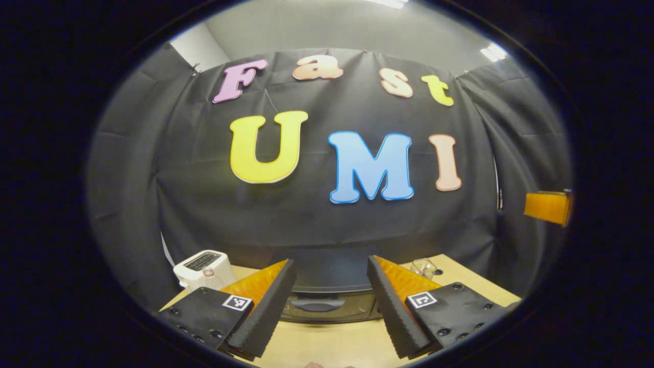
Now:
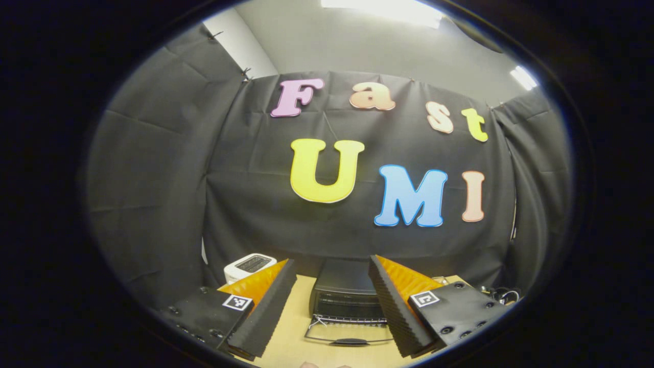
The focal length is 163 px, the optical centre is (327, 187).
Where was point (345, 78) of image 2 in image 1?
[291, 55]
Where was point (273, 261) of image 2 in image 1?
[223, 256]
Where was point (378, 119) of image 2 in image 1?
[324, 88]
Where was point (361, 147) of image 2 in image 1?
[305, 116]
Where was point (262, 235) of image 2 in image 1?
[214, 230]
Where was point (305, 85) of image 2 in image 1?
[248, 67]
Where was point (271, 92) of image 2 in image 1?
[215, 81]
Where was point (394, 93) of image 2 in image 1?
[342, 63]
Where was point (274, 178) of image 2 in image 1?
[216, 165]
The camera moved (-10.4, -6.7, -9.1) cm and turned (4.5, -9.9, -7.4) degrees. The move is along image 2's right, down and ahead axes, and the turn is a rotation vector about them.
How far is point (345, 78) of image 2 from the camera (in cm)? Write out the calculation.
Same point in image 1: (291, 55)
Lens distortion: too large to triangulate
Depth ~ 82.5 cm
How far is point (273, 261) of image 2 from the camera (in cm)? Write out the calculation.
Same point in image 1: (223, 256)
Lens distortion: too large to triangulate
Depth ~ 56.6 cm
